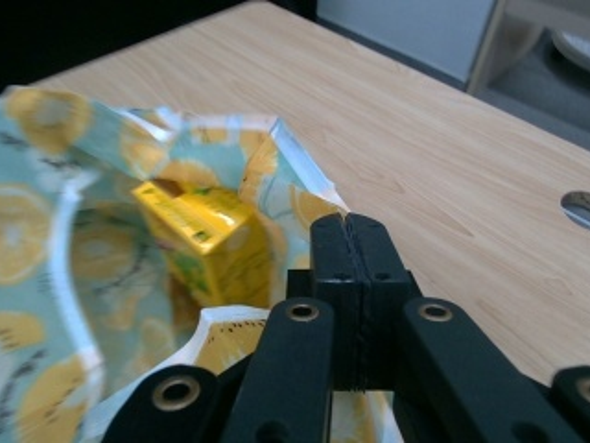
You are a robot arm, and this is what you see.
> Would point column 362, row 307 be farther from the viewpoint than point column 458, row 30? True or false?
False.
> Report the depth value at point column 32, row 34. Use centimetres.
66.4 cm.
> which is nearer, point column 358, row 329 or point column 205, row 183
Point column 358, row 329.
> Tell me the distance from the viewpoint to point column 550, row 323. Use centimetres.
28.0 cm.
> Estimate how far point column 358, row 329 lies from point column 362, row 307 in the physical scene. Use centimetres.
0.5 cm.
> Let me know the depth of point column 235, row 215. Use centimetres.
20.8 cm.
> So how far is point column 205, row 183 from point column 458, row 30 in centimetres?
144.3 cm.
